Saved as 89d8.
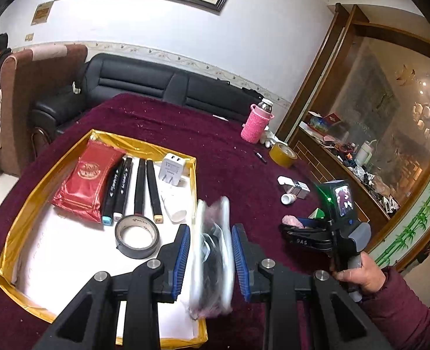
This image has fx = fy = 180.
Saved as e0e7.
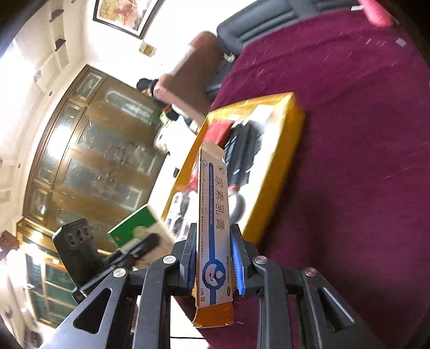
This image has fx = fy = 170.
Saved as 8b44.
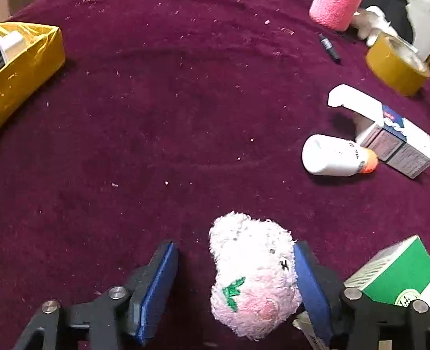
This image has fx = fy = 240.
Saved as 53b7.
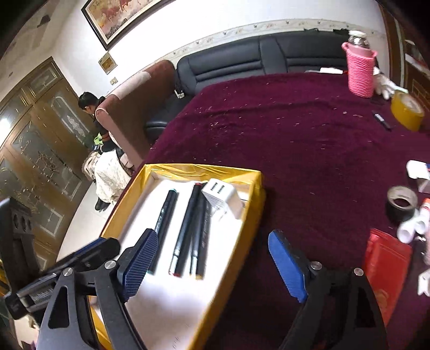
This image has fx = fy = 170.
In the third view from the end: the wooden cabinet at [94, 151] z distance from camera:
96.1 inches
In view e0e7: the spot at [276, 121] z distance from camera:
8.1 inches
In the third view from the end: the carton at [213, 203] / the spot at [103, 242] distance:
141.9 inches
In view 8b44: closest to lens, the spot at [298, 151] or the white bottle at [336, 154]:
the white bottle at [336, 154]
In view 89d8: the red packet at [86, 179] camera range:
8.3 inches
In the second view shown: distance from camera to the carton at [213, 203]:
4.7 inches
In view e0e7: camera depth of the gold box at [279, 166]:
7.6 inches
